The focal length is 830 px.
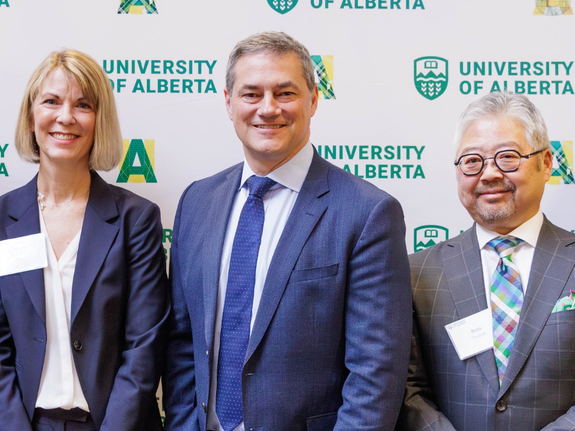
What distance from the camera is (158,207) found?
2.34 meters

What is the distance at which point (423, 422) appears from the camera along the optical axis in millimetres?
2021

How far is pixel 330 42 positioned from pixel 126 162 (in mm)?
766

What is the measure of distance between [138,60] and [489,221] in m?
1.24

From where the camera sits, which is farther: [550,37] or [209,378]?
[550,37]

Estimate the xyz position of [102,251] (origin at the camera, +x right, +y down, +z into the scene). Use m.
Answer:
(-0.47, 0.09, 2.05)

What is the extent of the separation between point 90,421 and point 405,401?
2.58ft

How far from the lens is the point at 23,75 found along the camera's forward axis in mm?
2632

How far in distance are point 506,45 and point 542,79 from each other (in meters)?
0.16

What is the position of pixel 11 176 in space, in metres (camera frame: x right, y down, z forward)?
(-0.90, -0.13, 2.61)

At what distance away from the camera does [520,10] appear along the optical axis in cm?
289

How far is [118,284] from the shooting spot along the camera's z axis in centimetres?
206

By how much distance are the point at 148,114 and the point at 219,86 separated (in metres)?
0.25

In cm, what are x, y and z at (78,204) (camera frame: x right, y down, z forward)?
(-56, -3, 216)

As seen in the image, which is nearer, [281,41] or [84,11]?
[281,41]

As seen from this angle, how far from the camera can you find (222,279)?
6.66 feet

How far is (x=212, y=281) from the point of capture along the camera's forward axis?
2.01 metres

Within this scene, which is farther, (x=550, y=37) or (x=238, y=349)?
(x=550, y=37)

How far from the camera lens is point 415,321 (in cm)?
213

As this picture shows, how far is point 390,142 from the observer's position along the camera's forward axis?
9.19 feet

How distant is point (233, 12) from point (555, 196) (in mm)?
1201
